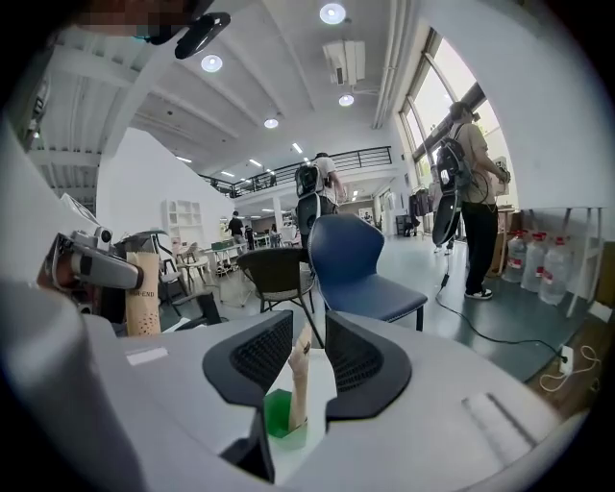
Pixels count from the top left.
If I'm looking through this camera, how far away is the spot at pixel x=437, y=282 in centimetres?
129
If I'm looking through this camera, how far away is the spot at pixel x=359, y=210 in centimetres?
702
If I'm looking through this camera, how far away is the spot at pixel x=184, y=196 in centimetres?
292
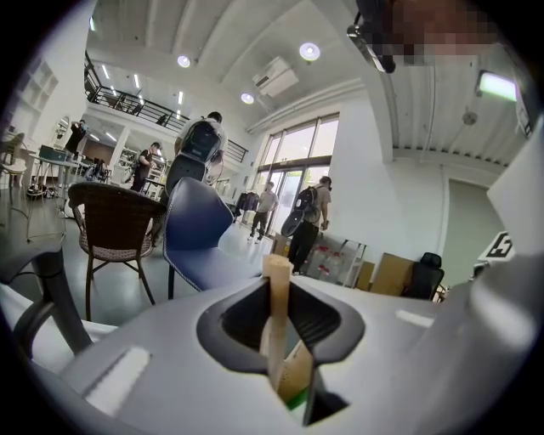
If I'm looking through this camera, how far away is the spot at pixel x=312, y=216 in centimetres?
176
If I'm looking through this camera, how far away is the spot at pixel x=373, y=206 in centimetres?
197
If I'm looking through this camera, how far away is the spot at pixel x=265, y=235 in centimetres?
405
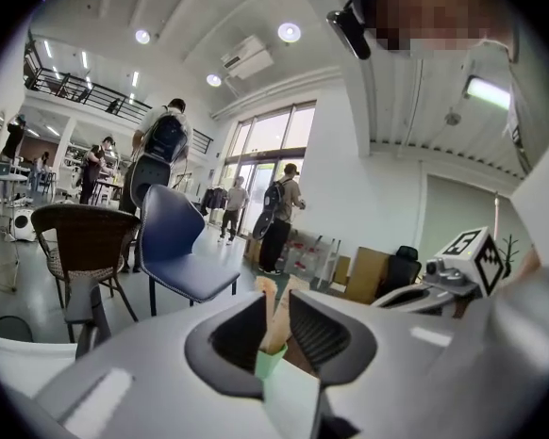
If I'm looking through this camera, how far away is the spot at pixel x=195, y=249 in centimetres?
223
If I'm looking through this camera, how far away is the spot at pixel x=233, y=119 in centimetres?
479
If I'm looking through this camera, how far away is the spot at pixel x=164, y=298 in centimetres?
84
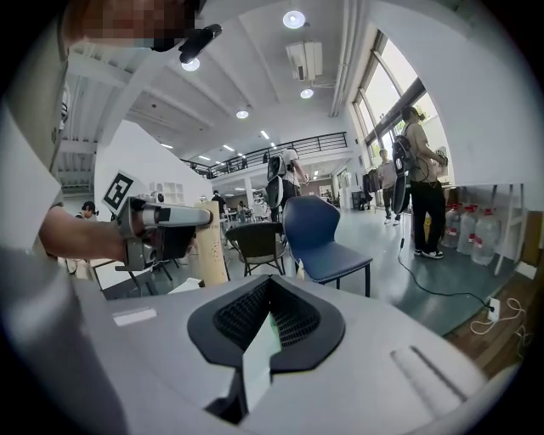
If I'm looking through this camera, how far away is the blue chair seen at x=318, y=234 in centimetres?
92
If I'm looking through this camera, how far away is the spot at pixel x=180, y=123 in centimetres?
460
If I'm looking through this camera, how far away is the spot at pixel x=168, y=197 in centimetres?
302
